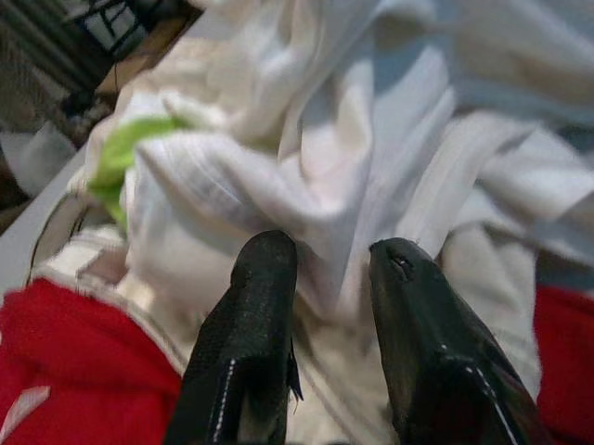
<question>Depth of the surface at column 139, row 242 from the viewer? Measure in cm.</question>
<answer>The camera is 11.8 cm from the surface at column 139, row 242.</answer>
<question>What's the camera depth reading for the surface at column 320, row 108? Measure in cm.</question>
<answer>11.1 cm from the camera.</answer>
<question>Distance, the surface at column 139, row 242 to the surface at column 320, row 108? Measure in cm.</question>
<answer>Roughly 6.9 cm in a straight line.</answer>
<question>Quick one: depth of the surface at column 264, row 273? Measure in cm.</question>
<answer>It's 7.7 cm away.</answer>
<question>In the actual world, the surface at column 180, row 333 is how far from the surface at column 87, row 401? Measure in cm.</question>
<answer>Roughly 4.5 cm in a straight line.</answer>
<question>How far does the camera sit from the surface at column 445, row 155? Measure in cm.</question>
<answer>13.2 cm.</answer>
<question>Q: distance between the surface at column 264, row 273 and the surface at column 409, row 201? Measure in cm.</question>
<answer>Around 6.6 cm, point to point.</answer>
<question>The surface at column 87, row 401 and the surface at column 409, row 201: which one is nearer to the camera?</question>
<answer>The closer one is the surface at column 409, row 201.</answer>
